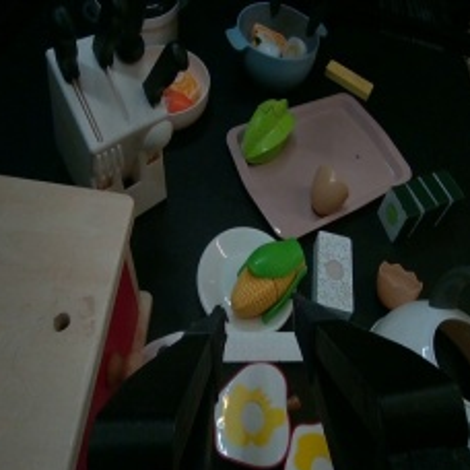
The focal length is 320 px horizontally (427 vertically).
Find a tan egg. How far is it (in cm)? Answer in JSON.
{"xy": [328, 192], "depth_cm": 37.9}
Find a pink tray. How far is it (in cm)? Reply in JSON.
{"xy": [337, 132], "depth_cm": 47.5}
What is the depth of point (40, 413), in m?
0.16
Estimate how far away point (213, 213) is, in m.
0.39
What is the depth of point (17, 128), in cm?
40.7
